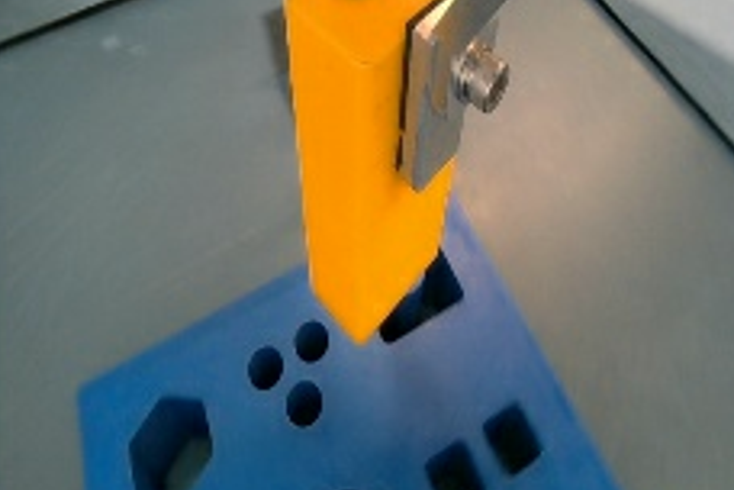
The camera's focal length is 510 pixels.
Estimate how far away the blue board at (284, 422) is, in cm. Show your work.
Actual span: about 25.2 cm
Endpoints: (82, 422), (577, 422)
Span in the image = 577 - 82 = 495 px
Distance = focal length * actual span / span in the image = 510 * 25.2 / 495 = 26.0 cm
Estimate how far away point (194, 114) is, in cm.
42.2
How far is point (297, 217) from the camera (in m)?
0.372
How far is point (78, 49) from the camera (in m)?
0.465
